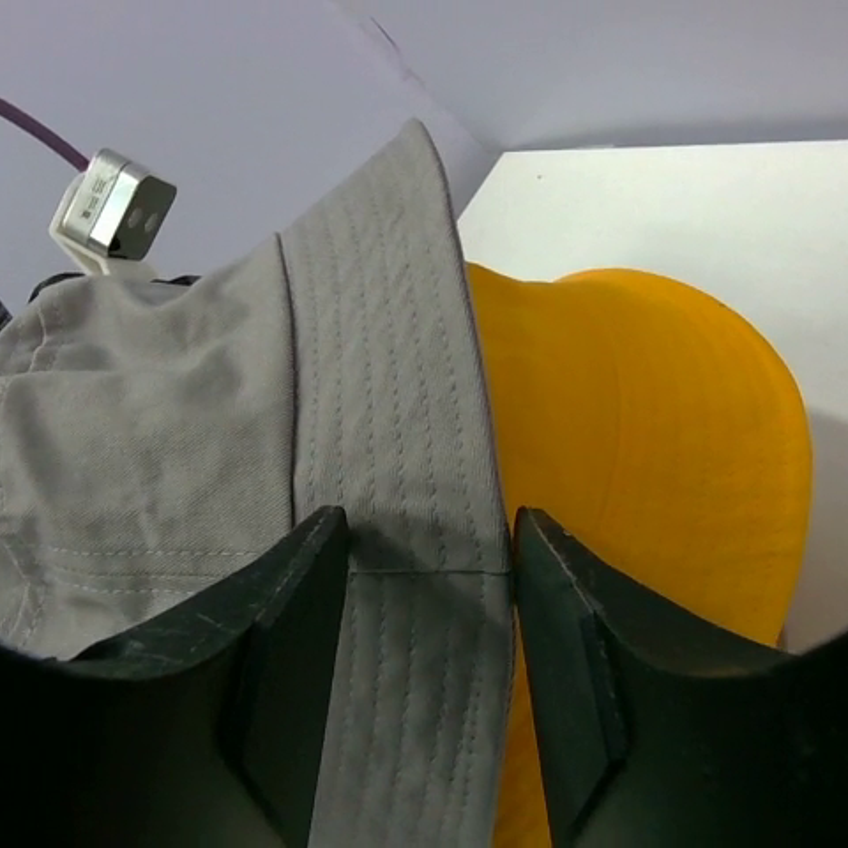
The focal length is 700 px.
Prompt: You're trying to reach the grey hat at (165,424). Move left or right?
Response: Left.

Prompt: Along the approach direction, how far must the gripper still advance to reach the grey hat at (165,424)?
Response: 1.9 centimeters from the fingertips.

